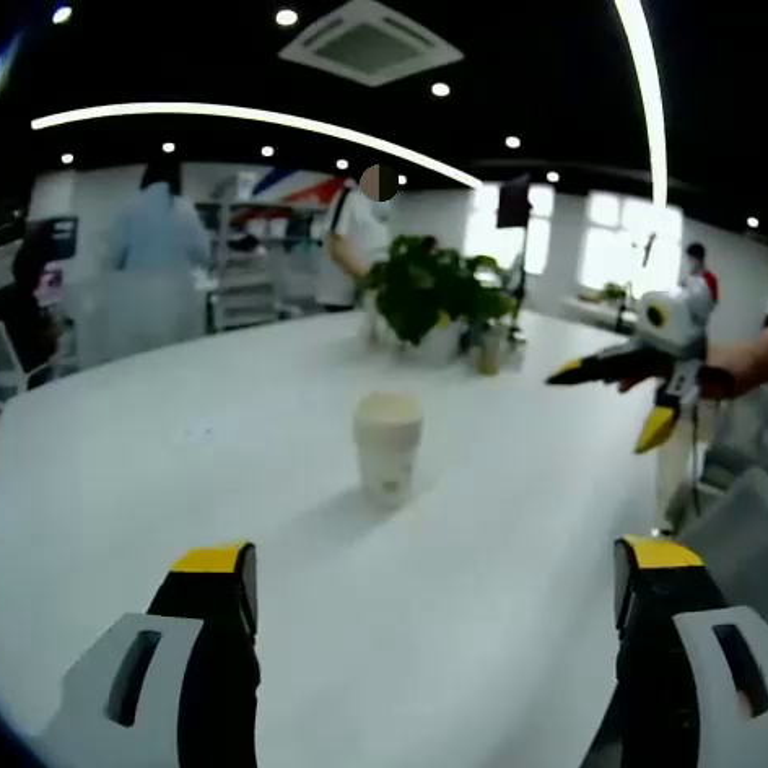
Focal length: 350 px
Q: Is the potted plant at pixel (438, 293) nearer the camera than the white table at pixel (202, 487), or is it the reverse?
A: The white table is closest.
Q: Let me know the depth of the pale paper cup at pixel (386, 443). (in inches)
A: It's 12.9 inches away.
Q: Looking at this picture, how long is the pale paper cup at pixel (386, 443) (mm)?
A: 125 millimetres, roughly.
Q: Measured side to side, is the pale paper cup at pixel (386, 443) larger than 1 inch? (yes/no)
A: Yes
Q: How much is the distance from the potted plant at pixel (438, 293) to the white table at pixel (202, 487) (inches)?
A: Estimated: 23.1 inches.
